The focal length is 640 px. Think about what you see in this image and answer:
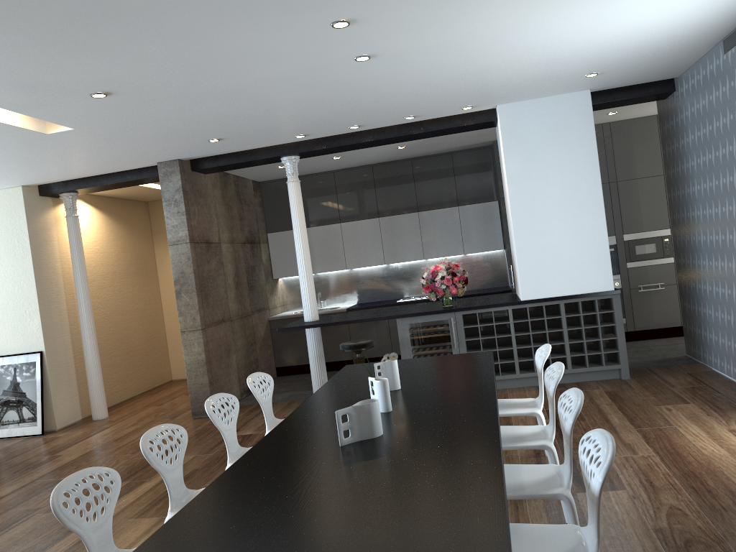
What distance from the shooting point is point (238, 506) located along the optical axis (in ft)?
7.66

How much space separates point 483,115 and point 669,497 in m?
4.51

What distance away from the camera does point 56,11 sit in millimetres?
3177

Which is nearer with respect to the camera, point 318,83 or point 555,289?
point 318,83

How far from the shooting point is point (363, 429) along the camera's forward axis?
299 cm

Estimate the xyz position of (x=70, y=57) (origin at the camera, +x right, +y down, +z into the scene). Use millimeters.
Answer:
(-1775, -1307, 3806)

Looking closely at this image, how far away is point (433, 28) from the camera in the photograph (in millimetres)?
4121

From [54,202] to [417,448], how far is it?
281 inches

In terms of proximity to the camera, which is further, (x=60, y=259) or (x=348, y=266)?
(x=348, y=266)

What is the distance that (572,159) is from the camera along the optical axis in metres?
6.54

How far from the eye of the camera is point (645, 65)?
5.78 metres

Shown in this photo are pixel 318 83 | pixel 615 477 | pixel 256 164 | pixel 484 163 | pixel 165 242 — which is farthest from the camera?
pixel 165 242

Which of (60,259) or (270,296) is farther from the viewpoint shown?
(270,296)

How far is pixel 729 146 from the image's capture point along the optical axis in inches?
213

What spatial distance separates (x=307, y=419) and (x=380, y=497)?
1352mm

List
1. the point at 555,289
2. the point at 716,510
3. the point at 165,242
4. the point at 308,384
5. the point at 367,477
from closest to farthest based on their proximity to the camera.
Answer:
the point at 367,477 → the point at 716,510 → the point at 555,289 → the point at 308,384 → the point at 165,242

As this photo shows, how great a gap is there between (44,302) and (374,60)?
546 centimetres

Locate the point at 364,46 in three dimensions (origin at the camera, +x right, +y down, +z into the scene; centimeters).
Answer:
(-3, -155, 429)

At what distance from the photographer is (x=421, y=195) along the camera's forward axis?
31.1 ft

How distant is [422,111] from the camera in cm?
650

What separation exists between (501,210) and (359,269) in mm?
2431

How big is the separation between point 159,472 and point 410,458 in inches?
54.3

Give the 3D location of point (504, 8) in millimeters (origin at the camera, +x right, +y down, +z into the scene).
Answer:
(842, -1651, 3941)
